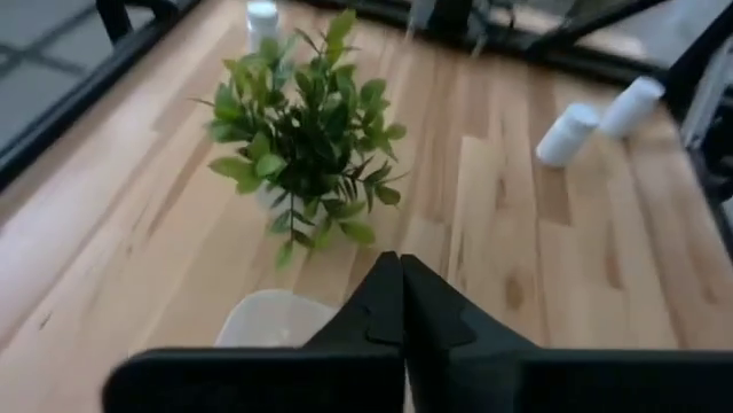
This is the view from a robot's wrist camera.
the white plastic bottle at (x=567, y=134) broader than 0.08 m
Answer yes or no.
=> no
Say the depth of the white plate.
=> 0.258 m
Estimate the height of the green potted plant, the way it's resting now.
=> 0.150 m
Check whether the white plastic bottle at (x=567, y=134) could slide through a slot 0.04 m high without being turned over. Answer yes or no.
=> no
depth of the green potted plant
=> 0.272 m
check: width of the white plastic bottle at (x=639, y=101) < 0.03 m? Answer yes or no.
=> no
